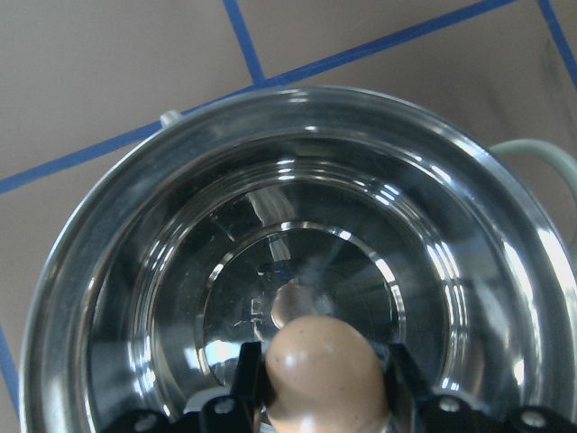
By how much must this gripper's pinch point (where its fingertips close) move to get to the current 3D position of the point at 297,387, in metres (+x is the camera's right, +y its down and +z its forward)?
(-0.010, -0.005, -0.031)

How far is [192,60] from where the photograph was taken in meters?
0.32

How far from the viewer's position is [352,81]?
0.33m

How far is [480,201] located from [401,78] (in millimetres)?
164

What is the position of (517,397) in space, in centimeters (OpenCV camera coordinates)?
(10.5, 8.4, 19.3)

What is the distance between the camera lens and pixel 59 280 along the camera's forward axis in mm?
167

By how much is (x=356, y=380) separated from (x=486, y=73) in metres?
0.29

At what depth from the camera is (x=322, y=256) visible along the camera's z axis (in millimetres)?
250

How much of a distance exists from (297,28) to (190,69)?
8.9 cm

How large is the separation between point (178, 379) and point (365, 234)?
0.429 feet

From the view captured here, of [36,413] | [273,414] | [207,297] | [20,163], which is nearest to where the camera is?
[273,414]

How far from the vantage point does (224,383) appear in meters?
0.23

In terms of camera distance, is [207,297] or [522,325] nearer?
[522,325]

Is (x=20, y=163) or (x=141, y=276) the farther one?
(x=20, y=163)

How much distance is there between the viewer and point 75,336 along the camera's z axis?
0.17 m

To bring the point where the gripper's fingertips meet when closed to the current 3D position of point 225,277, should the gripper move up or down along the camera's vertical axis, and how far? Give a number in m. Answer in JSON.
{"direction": "up", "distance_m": 0.022}

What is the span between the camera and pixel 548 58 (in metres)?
0.34

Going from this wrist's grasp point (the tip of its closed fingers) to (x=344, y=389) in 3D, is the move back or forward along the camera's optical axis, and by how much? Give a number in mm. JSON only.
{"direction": "back", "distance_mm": 33}

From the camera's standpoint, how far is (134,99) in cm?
31.6

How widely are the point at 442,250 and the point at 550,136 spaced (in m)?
0.18

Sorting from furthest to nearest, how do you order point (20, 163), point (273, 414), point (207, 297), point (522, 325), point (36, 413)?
point (20, 163)
point (207, 297)
point (522, 325)
point (36, 413)
point (273, 414)

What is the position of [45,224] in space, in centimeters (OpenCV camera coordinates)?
(-18.3, 0.6, 30.8)

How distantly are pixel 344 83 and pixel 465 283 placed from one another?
0.586 feet

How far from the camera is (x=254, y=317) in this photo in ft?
0.80

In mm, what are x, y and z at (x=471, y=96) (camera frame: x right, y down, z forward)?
(141, -94, 330)

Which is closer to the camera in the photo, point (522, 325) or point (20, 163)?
point (522, 325)

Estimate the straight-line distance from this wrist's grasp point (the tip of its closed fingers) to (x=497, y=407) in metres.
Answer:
0.10
